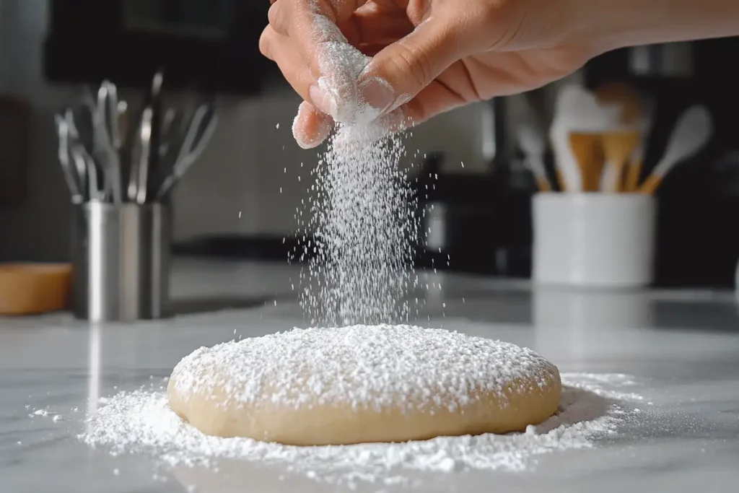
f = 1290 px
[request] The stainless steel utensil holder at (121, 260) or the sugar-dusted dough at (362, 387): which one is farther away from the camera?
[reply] The stainless steel utensil holder
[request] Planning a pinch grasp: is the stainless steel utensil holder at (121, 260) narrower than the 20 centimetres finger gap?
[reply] Yes
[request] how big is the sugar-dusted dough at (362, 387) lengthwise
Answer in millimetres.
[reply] Approximately 245 millimetres
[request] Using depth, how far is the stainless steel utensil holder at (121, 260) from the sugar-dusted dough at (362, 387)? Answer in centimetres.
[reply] Approximately 57.4 centimetres
